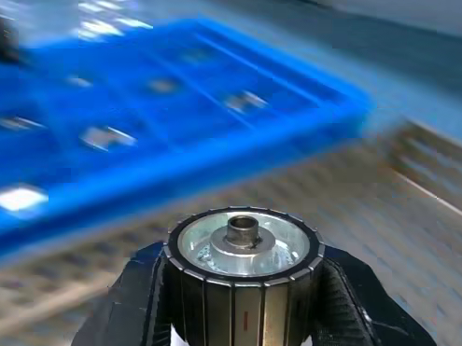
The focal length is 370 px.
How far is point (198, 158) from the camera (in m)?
0.186
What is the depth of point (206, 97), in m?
0.280
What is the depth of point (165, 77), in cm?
31.7
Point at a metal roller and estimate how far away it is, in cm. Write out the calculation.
Location: (245, 264)
Edges: (166, 274), (314, 294)
Apparent span = √((314 - 166)² + (294 - 274)²) = 149 px
True span ≈ 3.2 cm
Depth = focal length × true span / apparent span = 370 × 3.2 / 149 = 7.9 cm
